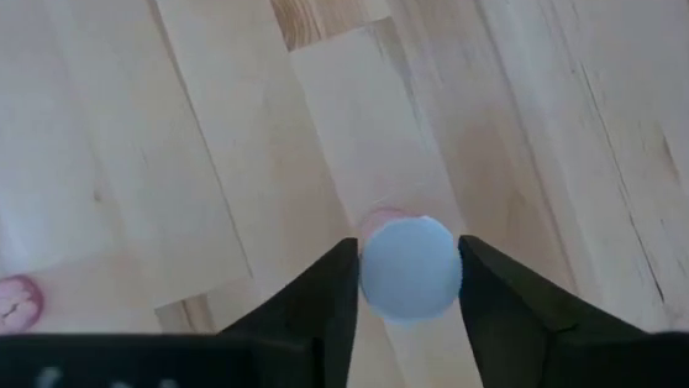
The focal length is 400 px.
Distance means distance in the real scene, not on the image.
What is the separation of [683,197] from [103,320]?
241 mm

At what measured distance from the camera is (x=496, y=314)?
7.6 cm

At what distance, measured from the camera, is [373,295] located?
9.7 centimetres

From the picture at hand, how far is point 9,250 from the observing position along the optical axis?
0.569 feet

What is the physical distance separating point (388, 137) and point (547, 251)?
0.257 feet

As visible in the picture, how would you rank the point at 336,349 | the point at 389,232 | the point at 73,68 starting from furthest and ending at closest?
the point at 73,68 > the point at 389,232 > the point at 336,349

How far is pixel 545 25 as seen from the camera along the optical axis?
0.151 meters

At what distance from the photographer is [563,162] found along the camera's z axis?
6.02 inches

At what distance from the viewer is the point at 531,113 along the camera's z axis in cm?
15.3

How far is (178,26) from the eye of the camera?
6.43 inches

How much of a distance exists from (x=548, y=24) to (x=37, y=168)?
0.215 metres

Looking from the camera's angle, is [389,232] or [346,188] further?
[346,188]

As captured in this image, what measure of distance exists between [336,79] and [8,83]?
0.134 metres

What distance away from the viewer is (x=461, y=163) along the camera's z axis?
15.6cm

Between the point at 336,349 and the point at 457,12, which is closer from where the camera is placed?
the point at 336,349

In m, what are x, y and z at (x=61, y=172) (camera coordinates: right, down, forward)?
(-0.116, -0.009, 0.170)

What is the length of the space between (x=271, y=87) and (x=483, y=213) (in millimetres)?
99

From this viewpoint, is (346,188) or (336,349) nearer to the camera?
(336,349)

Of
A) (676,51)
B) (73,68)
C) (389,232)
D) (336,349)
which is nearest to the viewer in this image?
(336,349)

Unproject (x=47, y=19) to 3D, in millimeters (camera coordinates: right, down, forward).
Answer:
(-120, -71, 168)

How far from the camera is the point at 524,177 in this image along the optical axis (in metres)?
0.154

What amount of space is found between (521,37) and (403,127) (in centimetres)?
5.9

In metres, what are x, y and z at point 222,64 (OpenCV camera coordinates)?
(-0.048, -0.052, 0.162)
